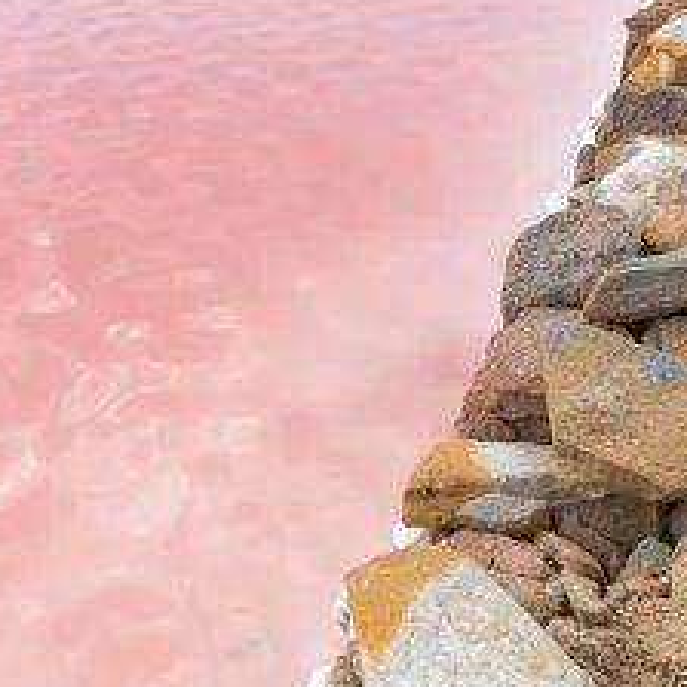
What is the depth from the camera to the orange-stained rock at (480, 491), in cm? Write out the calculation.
Edge pixels: (404, 487), (560, 492)
Physical size across the line of sight ≈ 36.7 cm
Apparent size = √((560 − 404)² + (492 − 487)²) = 156 px
Focal length ≈ 1230 px
Depth = focal length × physical size ÷ apparent size = 1230 × 36.7 ÷ 156 = 289.4 cm
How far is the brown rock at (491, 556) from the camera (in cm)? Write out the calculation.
Edge pixels: (447, 544), (545, 561)
Physical size across the line of sight ≈ 22.3 cm
Apparent size = √((545 − 447)² + (561 − 544)²) = 99 px
Depth = focal length × physical size ÷ apparent size = 1230 × 22.3 ÷ 99 = 277.1 cm
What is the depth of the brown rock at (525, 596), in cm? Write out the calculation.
Edge pixels: (493, 573), (545, 624)
Physical size across the line of sight ≈ 15.2 cm
Apparent size = √((545 − 493)² + (624 − 573)²) = 73 px
Depth = focal length × physical size ÷ apparent size = 1230 × 15.2 ÷ 73 = 256.1 cm
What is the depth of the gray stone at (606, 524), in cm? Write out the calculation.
Edge pixels: (560, 503), (660, 536)
Physical size across the line of sight ≈ 24.1 cm
Apparent size = √((660 − 560)² + (536 − 503)²) = 105 px
Depth = focal length × physical size ÷ apparent size = 1230 × 24.1 ÷ 105 = 282.3 cm
